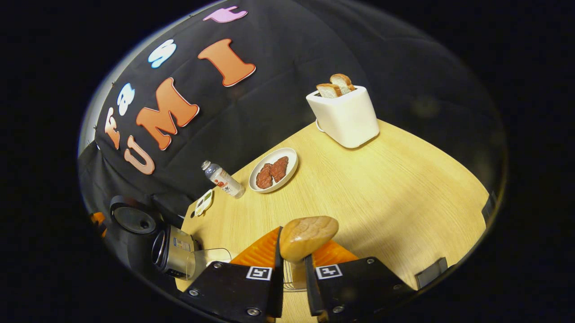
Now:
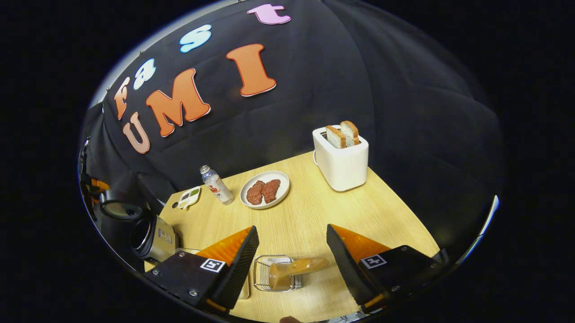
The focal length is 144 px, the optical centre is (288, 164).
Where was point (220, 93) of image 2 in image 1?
[204, 90]
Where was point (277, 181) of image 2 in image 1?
[285, 158]
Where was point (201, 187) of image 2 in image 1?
[213, 189]
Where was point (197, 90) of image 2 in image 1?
[181, 95]
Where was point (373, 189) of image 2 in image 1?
[390, 137]
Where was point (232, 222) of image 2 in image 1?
[247, 213]
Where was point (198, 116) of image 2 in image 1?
[190, 118]
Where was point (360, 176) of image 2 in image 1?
[372, 126]
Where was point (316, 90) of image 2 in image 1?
[296, 63]
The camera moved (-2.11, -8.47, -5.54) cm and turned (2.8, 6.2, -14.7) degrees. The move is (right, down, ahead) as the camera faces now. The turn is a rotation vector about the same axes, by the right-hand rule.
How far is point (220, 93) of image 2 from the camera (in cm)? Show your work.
Same point in image 1: (204, 90)
Lens distortion: too large to triangulate
Estimated depth ≈ 54.6 cm
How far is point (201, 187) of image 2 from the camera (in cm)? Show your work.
Same point in image 1: (213, 189)
Lens distortion: too large to triangulate
Estimated depth ≈ 77.5 cm
